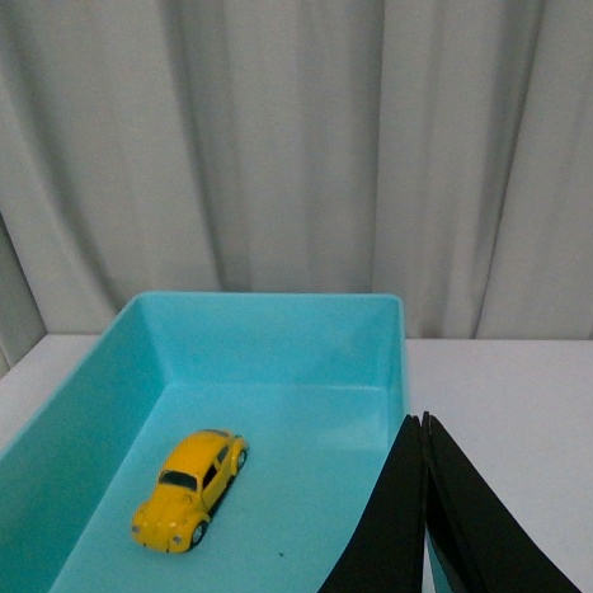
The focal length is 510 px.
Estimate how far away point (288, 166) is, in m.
0.452
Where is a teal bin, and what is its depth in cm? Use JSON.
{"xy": [296, 371], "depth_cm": 48.8}
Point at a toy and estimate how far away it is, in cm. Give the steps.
Location: (169, 523)
Edge pixels: (155, 549), (222, 429)
Apparent span = √((222 − 155)² + (549 − 429)²) = 137 px
Actual span ≈ 9.4 cm
Depth = focal length × actual span / apparent span = 510 × 9.4 / 137 = 35.0 cm
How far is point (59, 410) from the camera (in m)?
0.337
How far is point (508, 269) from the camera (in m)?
0.513
